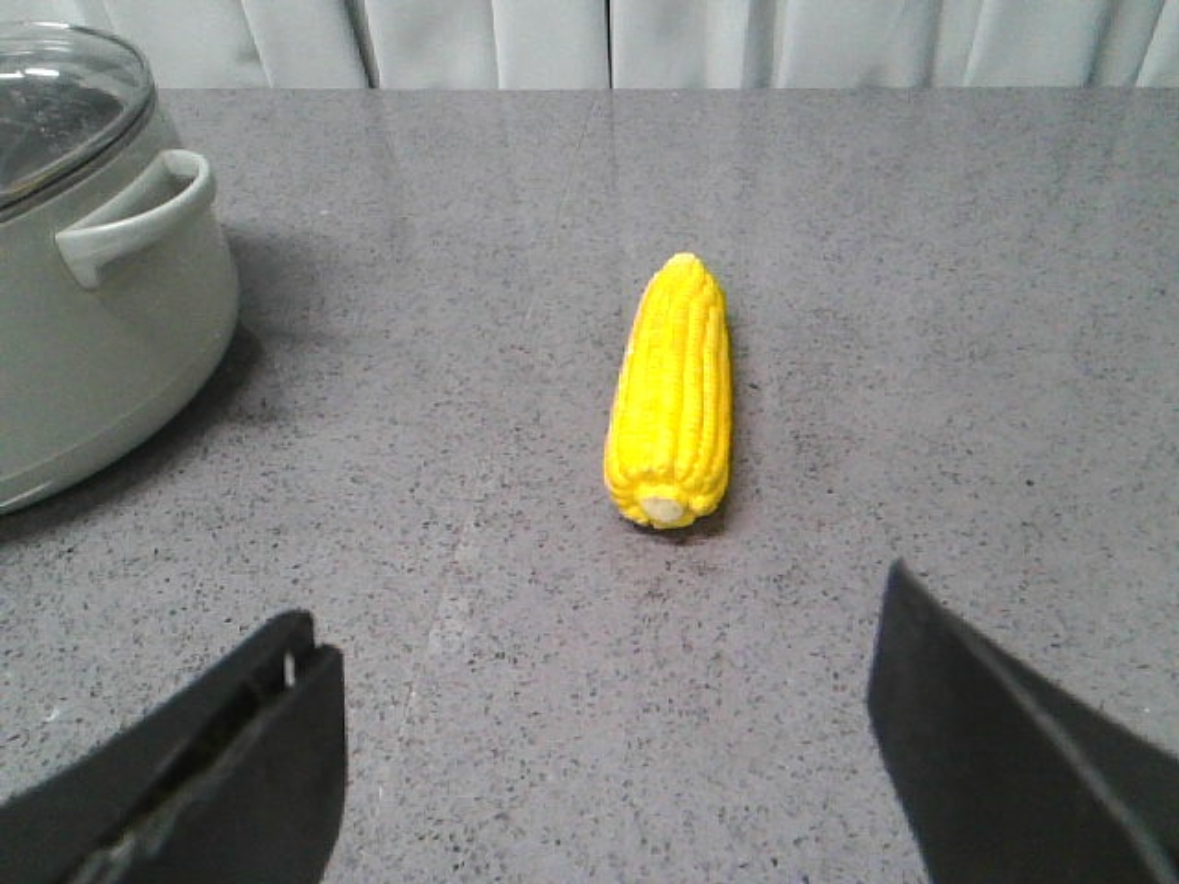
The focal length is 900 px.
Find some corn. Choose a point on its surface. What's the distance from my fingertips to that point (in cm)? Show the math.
Where the fingertips would meet: pixel (607, 669), depth ≈ 11.7 cm
Corn: pixel (671, 393), depth ≈ 37.5 cm
Ahead = object depth − fingertip depth = 37.5 − 11.7 = 25.8 cm
Right of the fingertips ≈ 3.3 cm
Down from the fingertips ≈ -4.3 cm
Total distance = √(ahead² + right² + down²) = √(25.8² + 3.3² + (-4.3)²) = 26.4 cm
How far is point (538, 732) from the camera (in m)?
0.32
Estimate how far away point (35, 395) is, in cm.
36.0
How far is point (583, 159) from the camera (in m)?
0.63
